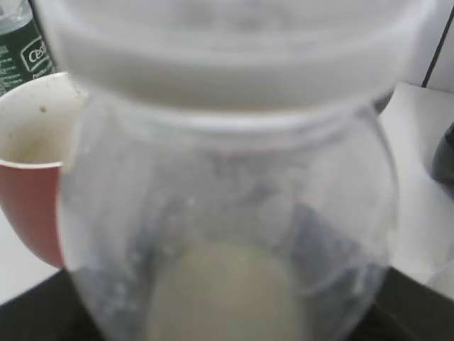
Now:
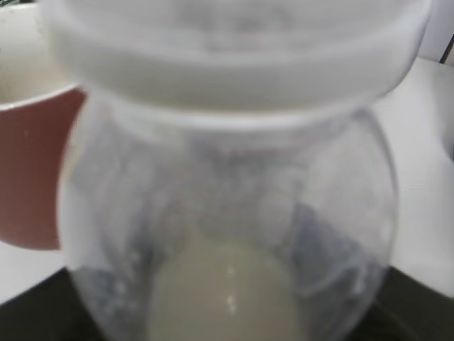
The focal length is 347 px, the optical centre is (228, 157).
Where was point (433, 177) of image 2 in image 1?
[415, 194]
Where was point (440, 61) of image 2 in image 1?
[421, 85]
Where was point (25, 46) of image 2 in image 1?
[65, 105]
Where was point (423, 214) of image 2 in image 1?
[407, 227]
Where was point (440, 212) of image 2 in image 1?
[422, 224]
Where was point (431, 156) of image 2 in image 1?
[413, 175]
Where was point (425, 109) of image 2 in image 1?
[408, 131]
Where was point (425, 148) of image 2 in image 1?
[408, 167]
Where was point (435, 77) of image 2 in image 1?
[417, 101]
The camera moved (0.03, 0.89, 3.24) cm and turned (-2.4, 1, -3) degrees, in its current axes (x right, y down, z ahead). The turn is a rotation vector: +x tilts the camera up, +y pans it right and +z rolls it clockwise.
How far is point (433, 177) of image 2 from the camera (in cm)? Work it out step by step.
In image 1: (415, 194)
Lens distortion: small
Without the rotation = (415, 194) rotated by (2.4, -1, 3) degrees = (405, 189)
Disparity in x = 405 - 433 = -28 px
Pixels from centre = 405 - 228 = 177 px
Depth = (focal length · move right - pixels from centre · move ahead) / disparity = (347 · 0.03 - 177 · 3.24) / (-28) = (10.41 - 573.48) / (-28) = -563.07 / (-28) = 20.1 cm
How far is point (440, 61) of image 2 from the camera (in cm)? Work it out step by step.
In image 1: (421, 85)
Lens distortion: small
Without the rotation = (421, 85) rotated by (2.4, -1, 3) degrees = (419, 81)
Disparity in x = 419 - 440 = -21 px
Pixels from centre = 419 - 228 = 191 px
Depth = (focal length · move right - pixels from centre · move ahead) / disparity = (347 · 0.03 - 191 · 3.24) / (-21) = (10.41 - 618.84) / (-21) = -608.43 / (-21) = 29.0 cm
